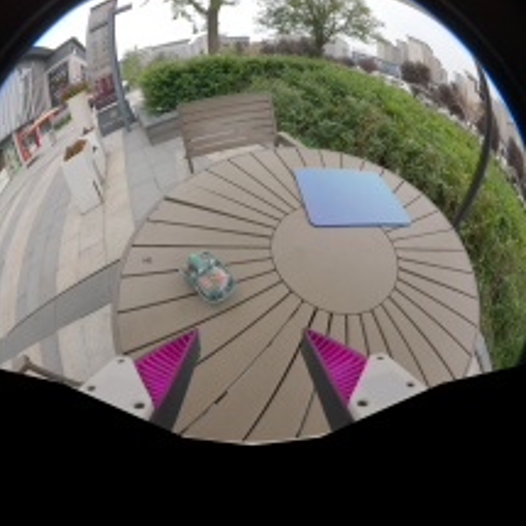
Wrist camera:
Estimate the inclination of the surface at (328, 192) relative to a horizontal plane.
About 1 deg
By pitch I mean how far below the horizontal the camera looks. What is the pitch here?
About 55 deg
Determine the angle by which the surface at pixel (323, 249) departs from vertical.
About 90 deg
